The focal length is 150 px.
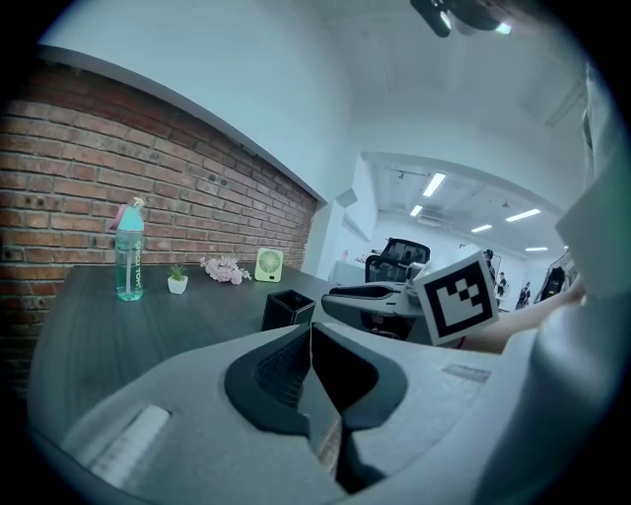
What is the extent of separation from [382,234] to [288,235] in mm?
4475

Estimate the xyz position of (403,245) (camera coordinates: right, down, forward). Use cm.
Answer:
(59.7, -3.2, 89.9)

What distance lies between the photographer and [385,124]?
1332 mm

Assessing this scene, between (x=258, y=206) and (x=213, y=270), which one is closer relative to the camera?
(x=213, y=270)

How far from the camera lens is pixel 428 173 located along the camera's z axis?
8.543ft

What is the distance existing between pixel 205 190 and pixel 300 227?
36.46 inches

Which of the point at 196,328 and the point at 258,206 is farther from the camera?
the point at 258,206

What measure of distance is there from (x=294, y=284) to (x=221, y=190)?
63.5cm

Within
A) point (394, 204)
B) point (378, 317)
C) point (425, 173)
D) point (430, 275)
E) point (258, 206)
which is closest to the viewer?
point (430, 275)

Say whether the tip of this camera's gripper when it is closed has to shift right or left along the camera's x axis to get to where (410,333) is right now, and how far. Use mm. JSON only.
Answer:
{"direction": "right", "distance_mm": 91}

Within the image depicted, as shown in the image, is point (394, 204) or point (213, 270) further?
point (394, 204)

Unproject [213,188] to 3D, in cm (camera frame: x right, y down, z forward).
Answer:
(-50.7, -30.9, 63.8)

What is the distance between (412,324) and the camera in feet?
0.412

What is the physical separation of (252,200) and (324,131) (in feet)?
3.022

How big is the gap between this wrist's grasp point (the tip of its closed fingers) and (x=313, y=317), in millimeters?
428

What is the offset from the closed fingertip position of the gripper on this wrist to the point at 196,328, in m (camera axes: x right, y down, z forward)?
(-0.289, 0.137, 0.168)

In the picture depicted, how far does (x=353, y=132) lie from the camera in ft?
4.932

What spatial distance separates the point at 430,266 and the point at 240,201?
36.14 inches

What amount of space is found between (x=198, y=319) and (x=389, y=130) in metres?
2.186

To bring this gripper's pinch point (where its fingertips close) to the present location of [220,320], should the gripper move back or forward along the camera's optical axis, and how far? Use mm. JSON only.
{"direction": "forward", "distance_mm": 233}

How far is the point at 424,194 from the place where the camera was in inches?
125.88

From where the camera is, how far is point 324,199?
146.2 cm

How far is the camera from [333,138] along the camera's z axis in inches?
50.55

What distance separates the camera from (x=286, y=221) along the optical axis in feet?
4.022

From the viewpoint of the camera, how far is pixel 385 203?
4.970 meters

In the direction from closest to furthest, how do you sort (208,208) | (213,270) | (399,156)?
(213,270), (208,208), (399,156)

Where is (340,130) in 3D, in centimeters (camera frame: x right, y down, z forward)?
(29.4, -131.0, 136.1)
